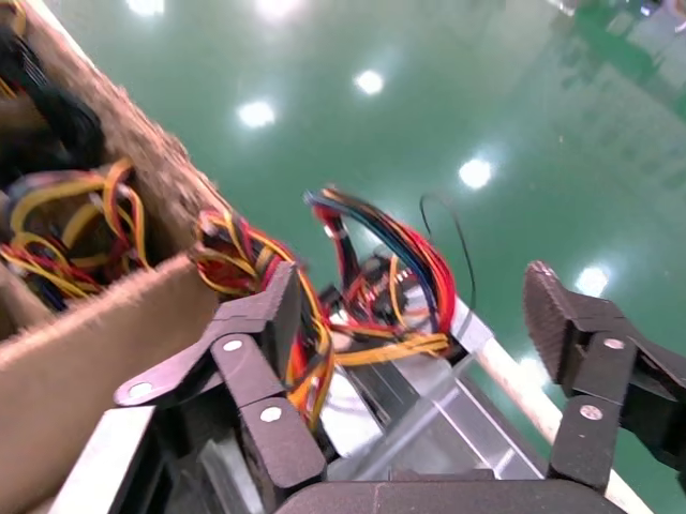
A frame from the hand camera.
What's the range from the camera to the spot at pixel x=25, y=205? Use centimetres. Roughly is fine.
about 24cm
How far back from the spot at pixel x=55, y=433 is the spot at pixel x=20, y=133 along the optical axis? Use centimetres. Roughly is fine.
about 4cm
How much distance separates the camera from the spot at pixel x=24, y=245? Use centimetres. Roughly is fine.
about 24cm
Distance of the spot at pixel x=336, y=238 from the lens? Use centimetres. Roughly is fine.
about 33cm
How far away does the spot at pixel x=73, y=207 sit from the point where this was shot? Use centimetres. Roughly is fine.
about 27cm
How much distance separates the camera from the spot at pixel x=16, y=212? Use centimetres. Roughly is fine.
about 24cm
